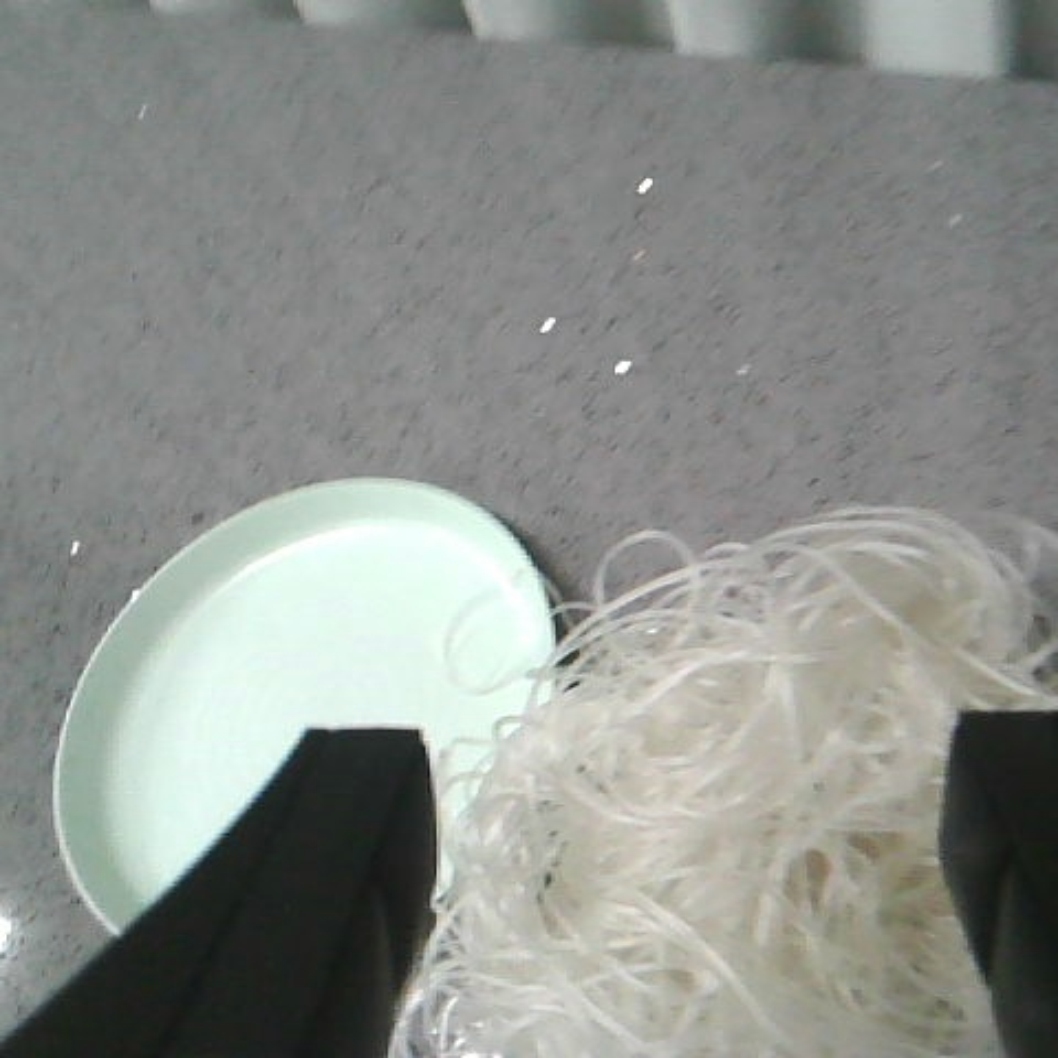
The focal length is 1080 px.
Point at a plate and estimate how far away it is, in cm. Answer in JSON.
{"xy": [276, 664], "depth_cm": 41.6}
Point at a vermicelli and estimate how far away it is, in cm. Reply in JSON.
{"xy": [737, 772], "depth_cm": 26.2}
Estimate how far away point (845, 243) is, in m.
0.481
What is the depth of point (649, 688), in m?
0.287
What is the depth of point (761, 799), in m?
0.256
